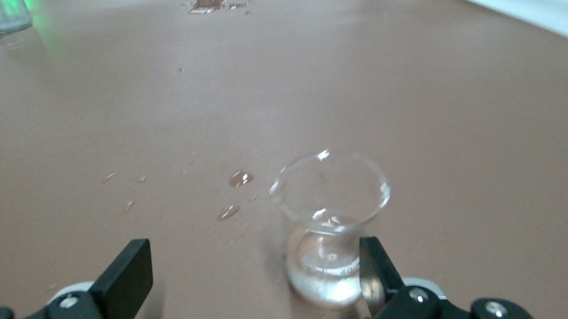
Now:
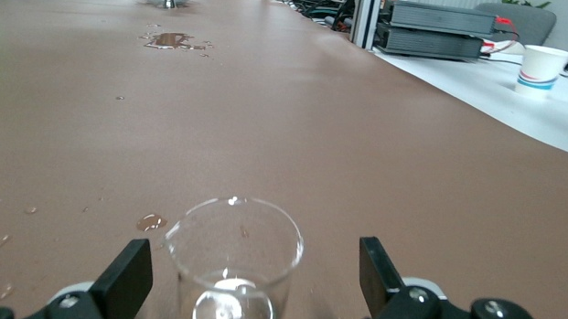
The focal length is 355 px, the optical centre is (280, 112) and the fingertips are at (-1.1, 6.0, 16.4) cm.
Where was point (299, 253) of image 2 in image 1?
[386, 196]
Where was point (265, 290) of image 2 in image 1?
[360, 228]
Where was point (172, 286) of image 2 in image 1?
[276, 228]
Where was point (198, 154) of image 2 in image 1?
[264, 112]
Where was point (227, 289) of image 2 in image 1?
[326, 228]
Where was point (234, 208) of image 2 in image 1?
[323, 161]
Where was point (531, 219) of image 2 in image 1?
out of view
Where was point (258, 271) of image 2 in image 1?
[351, 213]
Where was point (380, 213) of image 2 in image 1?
[450, 150]
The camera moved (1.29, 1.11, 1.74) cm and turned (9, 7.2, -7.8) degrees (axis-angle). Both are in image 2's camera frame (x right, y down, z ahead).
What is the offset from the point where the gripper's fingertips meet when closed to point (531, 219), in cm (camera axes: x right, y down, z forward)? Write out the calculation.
In image 1: out of view, so can't triangulate
Estimated depth ≈ 26.7 cm
Right of the camera ≈ 19.2 cm
Down from the camera ≈ 8.2 cm
Offset = (right, down, depth) − fingertips = (19.2, 8.2, 26.7) − (-1.1, 6.0, 16.4) = (20.3, 2.2, 10.3) cm
Between the fingers? no
